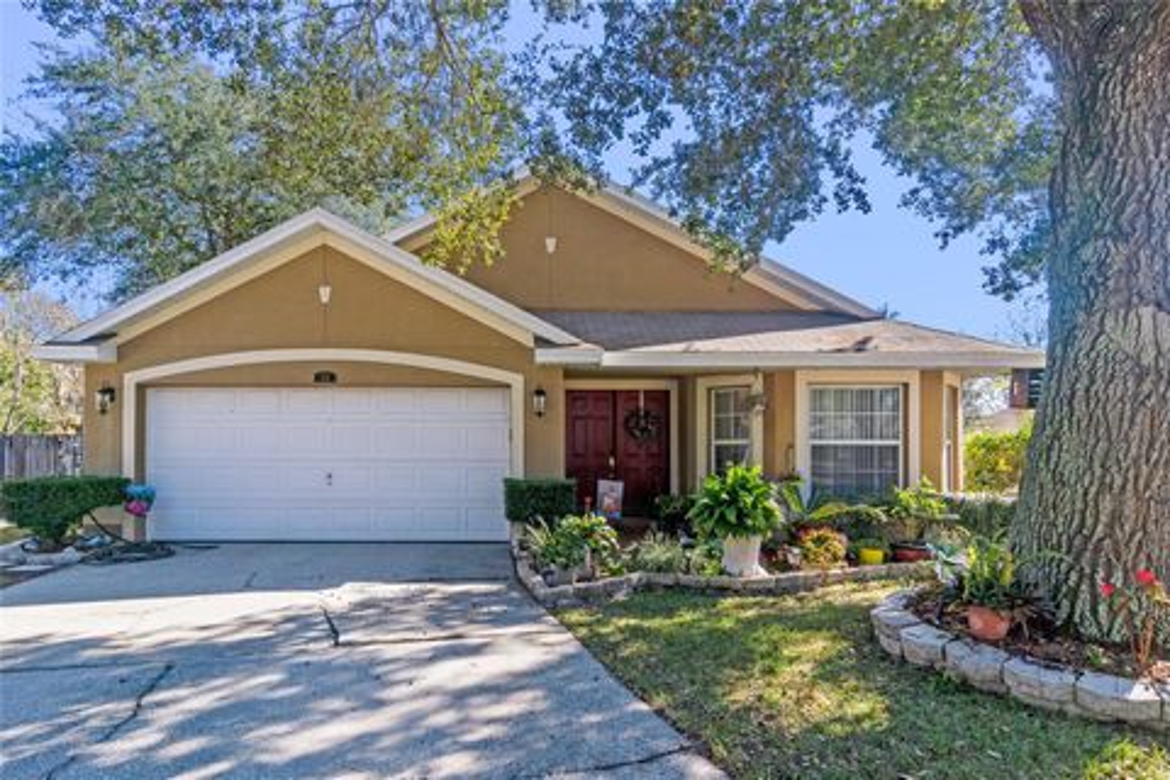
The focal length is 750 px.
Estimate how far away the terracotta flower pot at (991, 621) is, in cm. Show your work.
Edge pixels: (967, 623), (1011, 623)
Physical size ≈ 29.2 cm
Apparent size = 1011 - 967 = 44 px
Depth = focal length × physical size / apparent size = 750 × 29.2 / 44 = 497.7 cm
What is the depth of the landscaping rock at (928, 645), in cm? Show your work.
Edge pixels: (900, 638), (950, 638)
Physical size ≈ 33.4 cm
Apparent size = 950 - 900 = 50 px
Depth = focal length × physical size / apparent size = 750 × 33.4 / 50 = 501.0 cm
